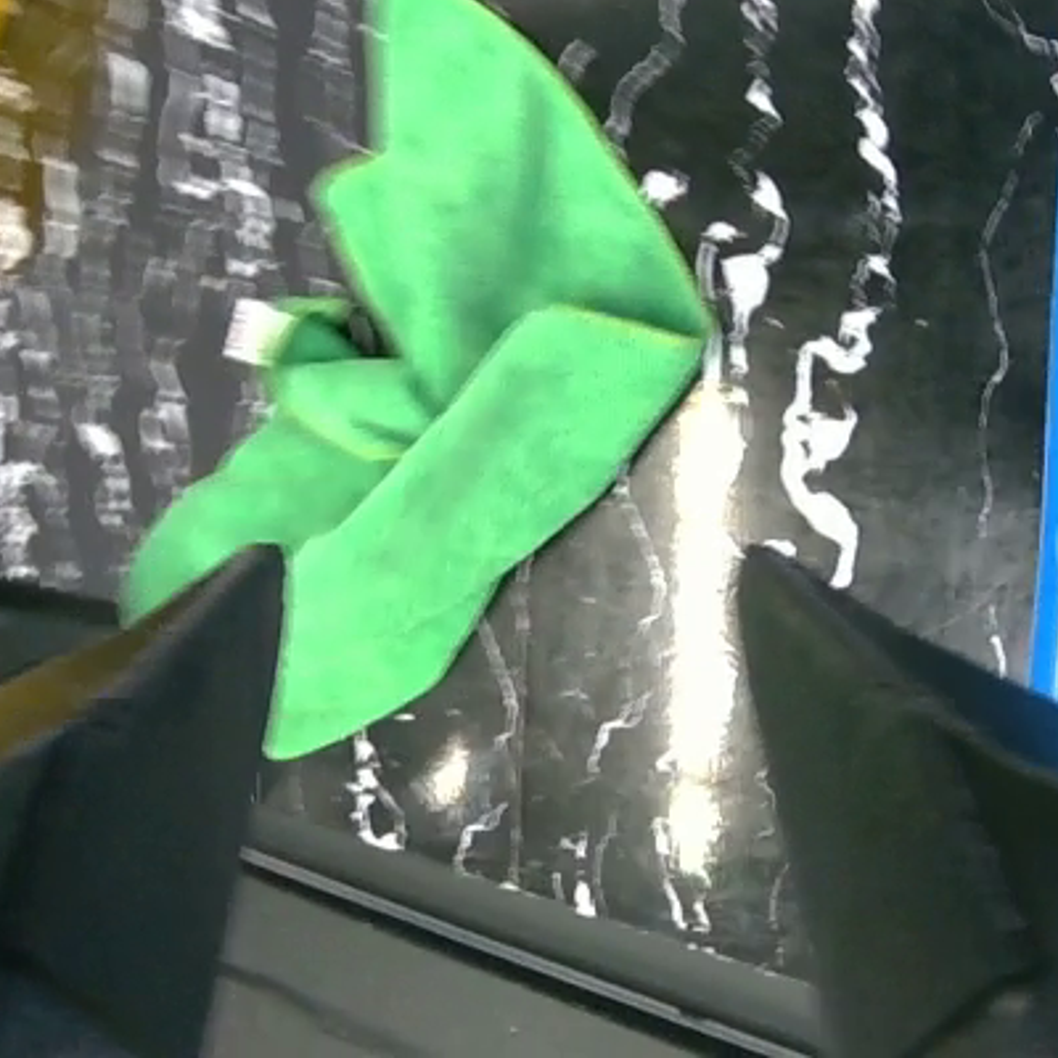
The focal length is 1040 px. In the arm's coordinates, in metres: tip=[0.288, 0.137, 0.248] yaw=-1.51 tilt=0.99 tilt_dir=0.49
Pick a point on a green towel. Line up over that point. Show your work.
Green towel: pixel (525, 289)
Spot straight below the gripper: (888, 485)
Offset right in the picture ≈ -0.133 m
Offset up in the picture ≈ 0.074 m
Picture right, in the arm's axes = (cos(yaw), sin(yaw)) = (cos(-1.51), sin(-1.51)) = (0.061, -0.998)
Picture up, in the arm's axes = (-sin(yaw), cos(yaw)) = (0.998, 0.061)
Move = offset right × picture right + offset up × picture up = -0.133 × (0.061, -0.998) + 0.074 × (0.998, 0.061) = (0.066, 0.137) m
Goal = tip + move = (0.288, 0.137) + (0.066, 0.137) = (0.354, 0.274) m
Length of the move = √(0.066² + 0.137²) = 0.152 m
Lined up already (within 0.02 m)? 0.152 ≥ 0.02, so no
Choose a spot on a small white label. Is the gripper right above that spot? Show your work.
Small white label: pixel (260, 324)
Spot straight below the gripper: (888, 485)
Offset right in the picture ≈ -0.286 m
Offset up in the picture ≈ 0.071 m
Picture right, in the arm's axes = (cos(yaw), sin(yaw)) = (cos(-1.51), sin(-1.51)) = (0.061, -0.998)
Picture up, in the arm's axes = (-sin(yaw), cos(yaw)) = (0.998, 0.061)
Move = offset right × picture right + offset up × picture up = -0.286 × (0.061, -0.998) + 0.071 × (0.998, 0.061) = (0.053, 0.290) m
Goal = tip + move = (0.288, 0.137) + (0.053, 0.290) = (0.341, 0.427) m
Length of the move = √(0.053² + 0.290²) = 0.295 m
Lined up (within 0.02 m)? 0.295 ≥ 0.02, so no
